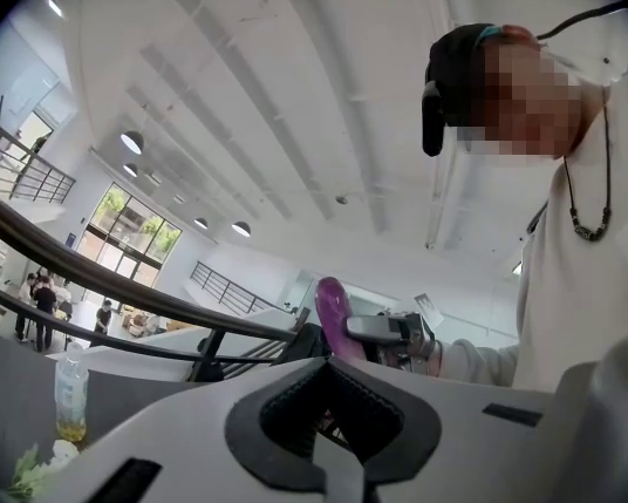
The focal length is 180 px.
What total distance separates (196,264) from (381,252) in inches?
290.22

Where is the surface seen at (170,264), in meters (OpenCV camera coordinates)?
(-5.852, 0.396, 6.215)

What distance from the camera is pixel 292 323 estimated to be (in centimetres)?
365.6

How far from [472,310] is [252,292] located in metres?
5.609

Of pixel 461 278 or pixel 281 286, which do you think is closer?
pixel 461 278

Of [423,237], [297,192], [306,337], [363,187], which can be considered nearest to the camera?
[306,337]

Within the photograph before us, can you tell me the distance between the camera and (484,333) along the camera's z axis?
2166 millimetres

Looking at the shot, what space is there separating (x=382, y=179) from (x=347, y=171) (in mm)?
684

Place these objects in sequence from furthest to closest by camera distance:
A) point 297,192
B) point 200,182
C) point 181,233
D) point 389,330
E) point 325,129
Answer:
point 181,233
point 200,182
point 297,192
point 325,129
point 389,330

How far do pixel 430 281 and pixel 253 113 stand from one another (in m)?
4.718

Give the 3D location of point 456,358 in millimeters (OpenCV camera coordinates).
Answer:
(226, 166, 200)

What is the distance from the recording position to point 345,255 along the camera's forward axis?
4422 mm

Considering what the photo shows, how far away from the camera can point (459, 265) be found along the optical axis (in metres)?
2.973

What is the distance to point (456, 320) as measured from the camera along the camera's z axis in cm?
258.3

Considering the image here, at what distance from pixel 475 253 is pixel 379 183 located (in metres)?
2.408

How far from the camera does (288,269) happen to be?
5088 millimetres

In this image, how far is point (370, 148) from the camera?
8.136ft

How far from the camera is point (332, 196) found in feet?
13.192

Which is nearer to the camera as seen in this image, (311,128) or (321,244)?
(311,128)

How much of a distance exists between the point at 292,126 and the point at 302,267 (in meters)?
3.341

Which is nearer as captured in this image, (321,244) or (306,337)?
(306,337)

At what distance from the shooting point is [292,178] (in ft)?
13.408

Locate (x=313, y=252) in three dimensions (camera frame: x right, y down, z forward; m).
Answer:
(-0.019, 0.031, 4.908)
